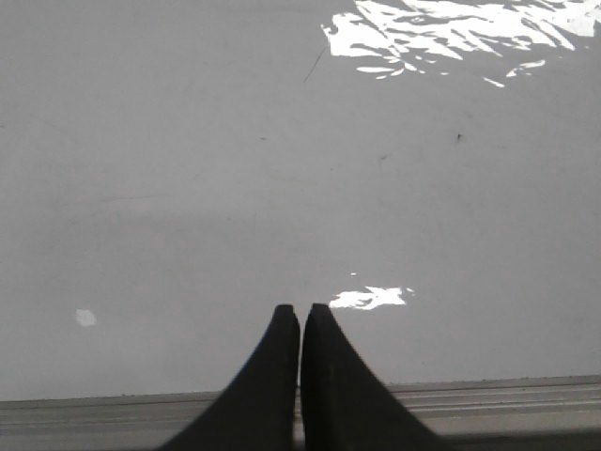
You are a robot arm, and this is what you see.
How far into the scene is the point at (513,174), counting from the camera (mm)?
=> 188 mm
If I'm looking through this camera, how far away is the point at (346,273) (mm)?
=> 181 mm
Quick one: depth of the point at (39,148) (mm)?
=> 185 mm
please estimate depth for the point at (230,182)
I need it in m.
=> 0.185 m
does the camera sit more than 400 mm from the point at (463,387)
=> no
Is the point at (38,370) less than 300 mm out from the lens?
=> yes
